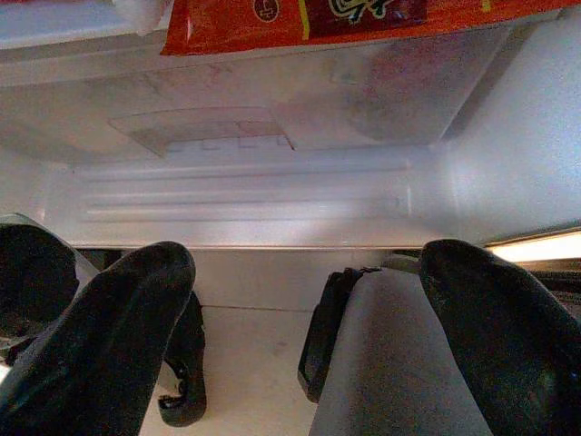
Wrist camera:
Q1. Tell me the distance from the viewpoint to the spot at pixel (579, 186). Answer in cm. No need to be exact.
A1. About 20 cm

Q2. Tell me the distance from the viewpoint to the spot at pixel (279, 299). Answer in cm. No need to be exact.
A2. About 56 cm

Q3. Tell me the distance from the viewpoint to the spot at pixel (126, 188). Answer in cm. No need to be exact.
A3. About 52 cm

